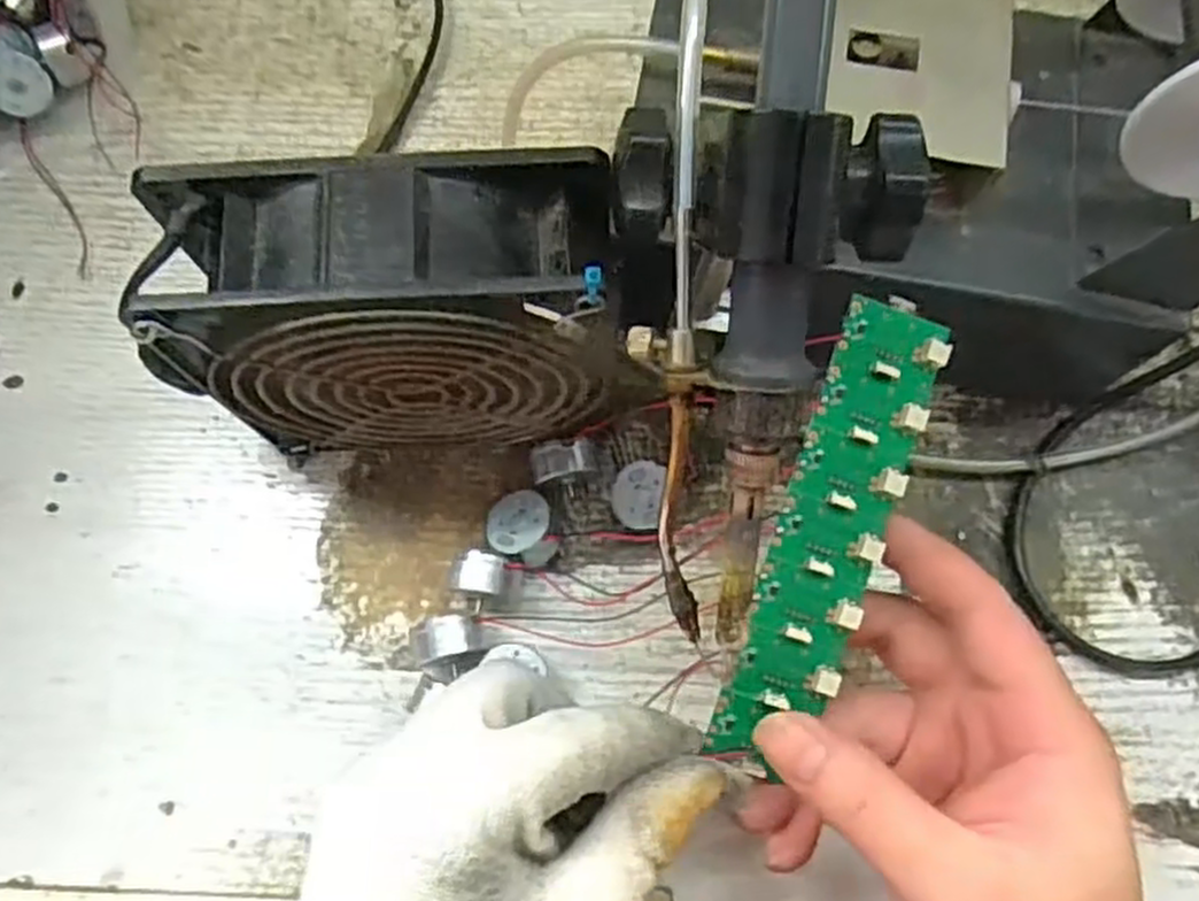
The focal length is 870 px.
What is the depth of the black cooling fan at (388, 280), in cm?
26.4
